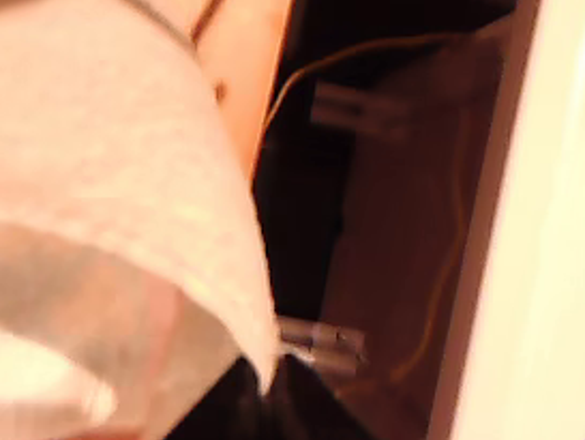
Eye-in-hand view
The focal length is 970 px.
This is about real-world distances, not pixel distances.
[request] how far point (504, 166) from point (356, 295)
[reply] 59.8 cm
[request] Find the distance between point (16, 398) and point (346, 335).
[reply] 67.0 cm
[request] Distance from camera to point (16, 398): does it exceed 10 cm? Reply YES or NO.
[reply] YES
[request] Along the viewing direction, how far away is point (356, 295)?
[reply] 94.8 cm
[request] I want the one farther from the camera, point (391, 97) or point (504, 166).
[reply] point (391, 97)
[request] What is the depth value of point (346, 335)?
[reply] 95.0 cm
[request] How far apart are point (496, 138) and point (579, 11) in real space, point to point?
[reply] 5.4 cm
